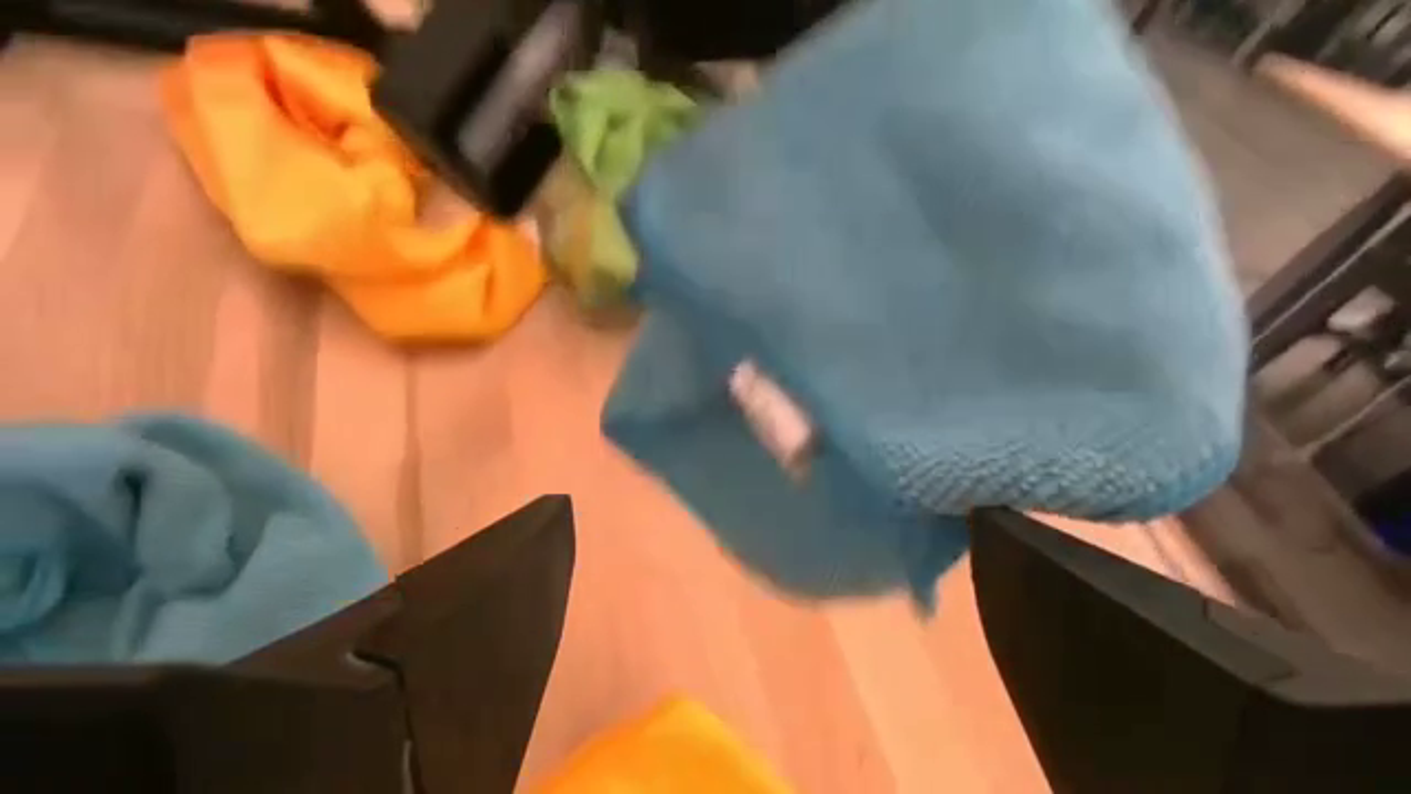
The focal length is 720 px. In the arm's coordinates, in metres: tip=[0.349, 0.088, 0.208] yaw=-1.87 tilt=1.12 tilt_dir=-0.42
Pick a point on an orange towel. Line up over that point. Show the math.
Orange towel: pixel (673, 753)
Where the gripper would land: below the image
Gap right in the image ≈ 0.019 m
Gap up in the image ≈ 0.024 m
Image right, in the arm's axes = (cos(yaw), sin(yaw)) = (cos(-1.87), sin(-1.87)) = (-0.295, -0.956)
Image up, in the arm's axes = (-sin(yaw), cos(yaw)) = (0.956, -0.295)
Move = gap right × image right + gap up × image up = 0.019 × (-0.295, -0.956) + 0.024 × (0.956, -0.295) = (0.017, -0.025) m
Goal = tip + move = (0.349, 0.088) + (0.017, -0.025) = (0.366, 0.063) m
Length of the move = √(0.017² + (-0.025)²) = 0.030 m
Already lined up (within 0.02 m)? 0.030 ≥ 0.02, so no
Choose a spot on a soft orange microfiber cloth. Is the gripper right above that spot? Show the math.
Soft orange microfiber cloth: pixel (311, 177)
Where the gripper would land: below the image
Gap right in the image ≈ -0.202 m
Gap up in the image ≈ 0.299 m
Image right, in the arm's axes = (cos(yaw), sin(yaw)) = (cos(-1.87), sin(-1.87)) = (-0.295, -0.956)
Image up, in the arm's axes = (-sin(yaw), cos(yaw)) = (0.956, -0.295)
Move = gap right × image right + gap up × image up = -0.202 × (-0.295, -0.956) + 0.299 × (0.956, -0.295) = (0.345, 0.105) m
Goal = tip + move = (0.349, 0.088) + (0.345, 0.105) = (0.694, 0.193) m
Length of the move = √(0.345² + 0.105²) = 0.361 m
Lined up (within 0.02 m)? 0.361 ≥ 0.02, so no
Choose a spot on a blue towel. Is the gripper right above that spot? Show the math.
Blue towel: pixel (922, 230)
Where the gripper would land: below the image
Gap right in the image ≈ 0.019 m
Gap up in the image ≈ 0.044 m
Image right, in the arm's axes = (cos(yaw), sin(yaw)) = (cos(-1.87), sin(-1.87)) = (-0.295, -0.956)
Image up, in the arm's axes = (-sin(yaw), cos(yaw)) = (0.956, -0.295)
Move = gap right × image right + gap up × image up = 0.019 × (-0.295, -0.956) + 0.044 × (0.956, -0.295) = (0.036, -0.031) m
Goal = tip + move = (0.349, 0.088) + (0.036, -0.031) = (0.385, 0.057) m
Length of the move = √(0.036² + (-0.031)²) = 0.048 m
Lined up (within 0.02 m)? 0.048 ≥ 0.02, so no
